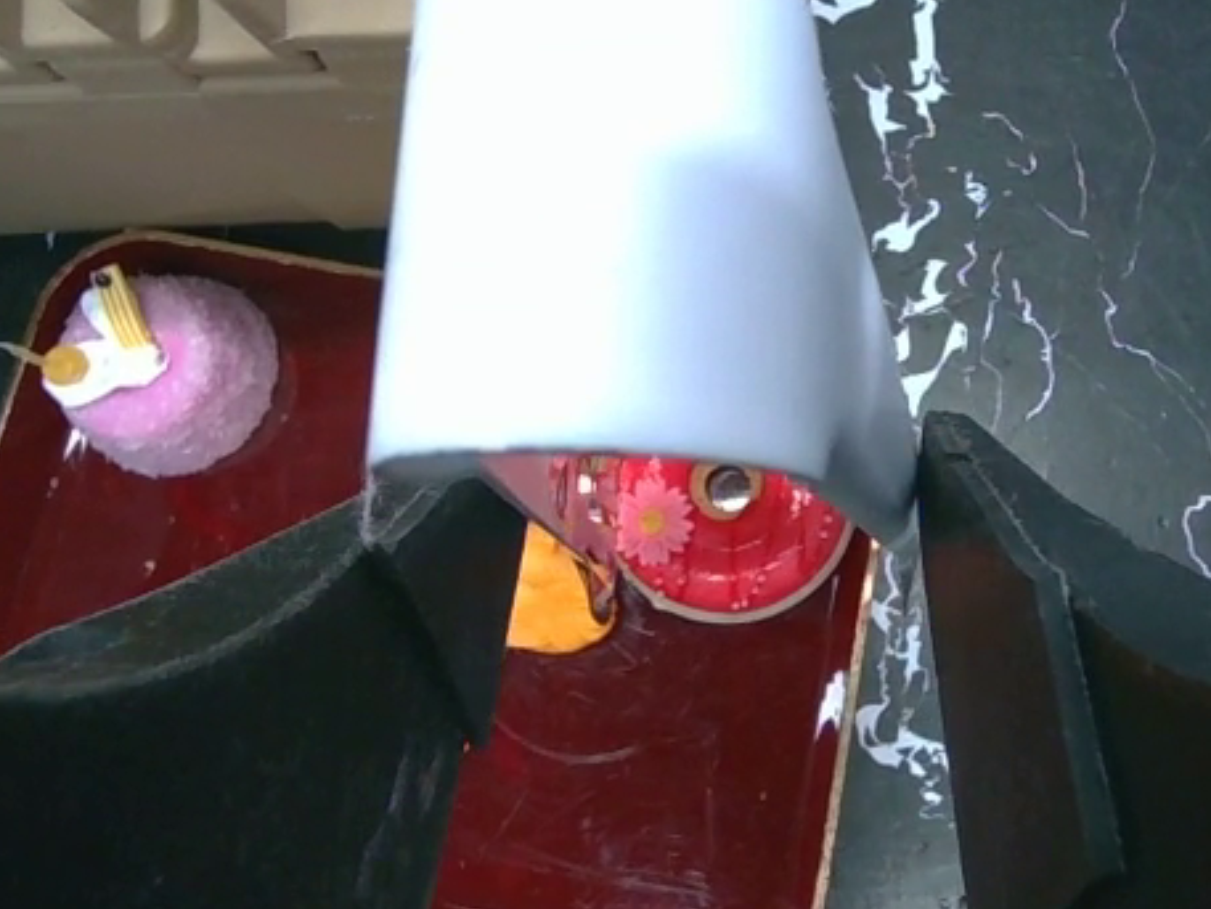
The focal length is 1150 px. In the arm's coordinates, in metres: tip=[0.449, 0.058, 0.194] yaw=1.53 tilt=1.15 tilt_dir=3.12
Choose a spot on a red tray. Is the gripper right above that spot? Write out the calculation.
Red tray: pixel (647, 791)
Where the gripper would land: (717, 436)
Gap right in the image ≈ -0.031 m
Gap up in the image ≈ -0.066 m
Image right, in the arm's axes = (cos(yaw), sin(yaw)) = (cos(1.53), sin(1.53)) = (0.041, 0.999)
Image up, in the arm's axes = (-sin(yaw), cos(yaw)) = (-0.999, 0.041)
Move = gap right × image right + gap up × image up = -0.031 × (0.041, 0.999) + (-0.066) × (-0.999, 0.041) = (0.065, -0.034) m
Goal = tip + move = (0.449, 0.058) + (0.065, -0.034) = (0.514, 0.024) m
Distance to move = √(0.065² + (-0.034)²) = 0.073 m
Lined up (within 0.02 m)? 0.073 ≥ 0.02, so no
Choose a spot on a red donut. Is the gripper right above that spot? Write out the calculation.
Red donut: pixel (724, 534)
Where the gripper would land: (717, 436)
Gap right in the image ≈ -0.009 m
Gap up in the image ≈ -0.001 m
Image right, in the arm's axes = (cos(yaw), sin(yaw)) = (cos(1.53), sin(1.53)) = (0.041, 0.999)
Image up, in the arm's axes = (-sin(yaw), cos(yaw)) = (-0.999, 0.041)
Move = gap right × image right + gap up × image up = -0.009 × (0.041, 0.999) + (-0.001) × (-0.999, 0.041) = (0.001, -0.009) m
Goal = tip + move = (0.449, 0.058) + (0.001, -0.009) = (0.450, 0.049) m
Distance to move = √(0.001² + (-0.009)²) = 0.009 m
Lined up (within 0.02 m)? 0.009 < 0.02, so yes
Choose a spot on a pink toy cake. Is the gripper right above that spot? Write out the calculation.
Pink toy cake: pixel (162, 401)
Where the gripper would land: (717, 436)
Gap right in the image ≈ -0.156 m
Gap up in the image ≈ 0.034 m
Image right, in the arm's axes = (cos(yaw), sin(yaw)) = (cos(1.53), sin(1.53)) = (0.041, 0.999)
Image up, in the arm's axes = (-sin(yaw), cos(yaw)) = (-0.999, 0.041)
Move = gap right × image right + gap up × image up = -0.156 × (0.041, 0.999) + 0.034 × (-0.999, 0.041) = (-0.040, -0.154) m
Goal = tip + move = (0.449, 0.058) + (-0.040, -0.154) = (0.409, -0.096) m
Distance to move = √((-0.040)² + (-0.154)²) = 0.159 m
Lined up (within 0.02 m)? 0.159 ≥ 0.02, so no
